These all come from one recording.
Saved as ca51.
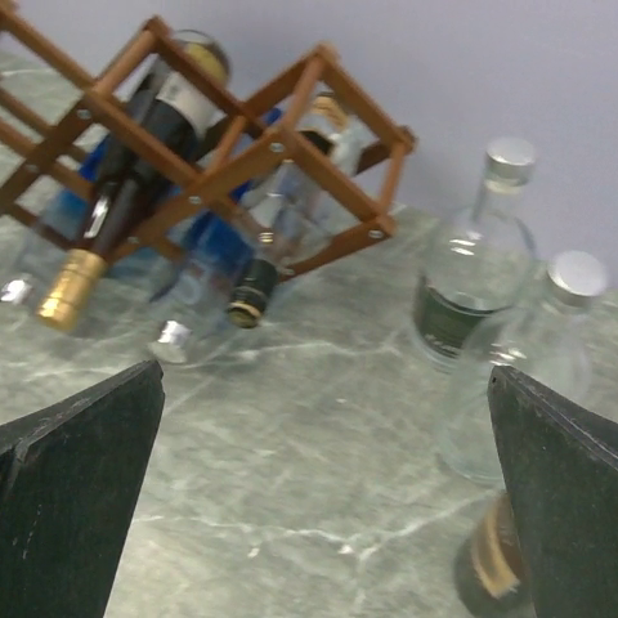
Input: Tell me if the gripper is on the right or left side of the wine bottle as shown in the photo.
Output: right
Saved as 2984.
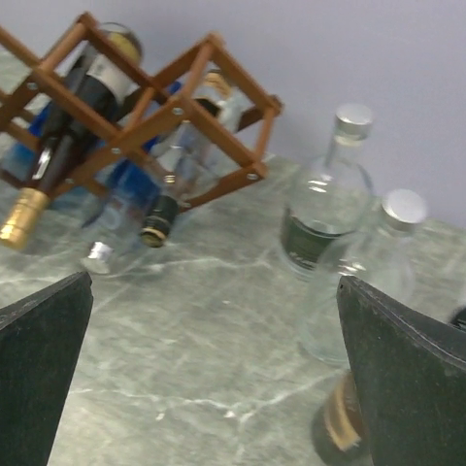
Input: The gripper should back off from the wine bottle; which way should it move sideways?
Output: right
